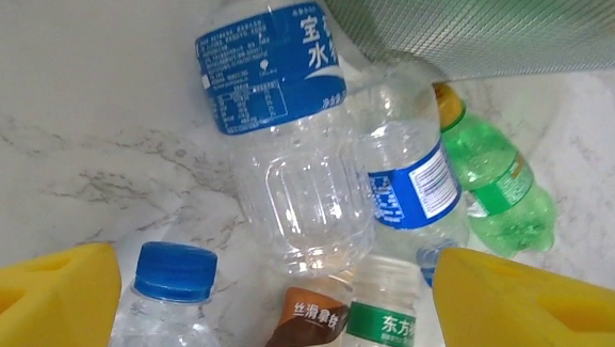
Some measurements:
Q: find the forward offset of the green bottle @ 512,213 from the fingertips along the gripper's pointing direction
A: Estimated 16.3 cm.
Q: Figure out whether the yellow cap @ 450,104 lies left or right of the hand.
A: right
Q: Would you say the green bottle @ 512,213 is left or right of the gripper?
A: Right, as far as I can tell.
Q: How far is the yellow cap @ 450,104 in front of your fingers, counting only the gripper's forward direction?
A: Around 17.6 cm forward.
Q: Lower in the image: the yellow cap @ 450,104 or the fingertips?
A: The fingertips are lower in the image.
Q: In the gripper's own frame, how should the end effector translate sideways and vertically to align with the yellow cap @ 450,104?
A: Move the gripper 11.0 cm right and 4.0 cm down.
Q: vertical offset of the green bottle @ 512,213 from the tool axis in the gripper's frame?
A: Go 11.8 cm down.
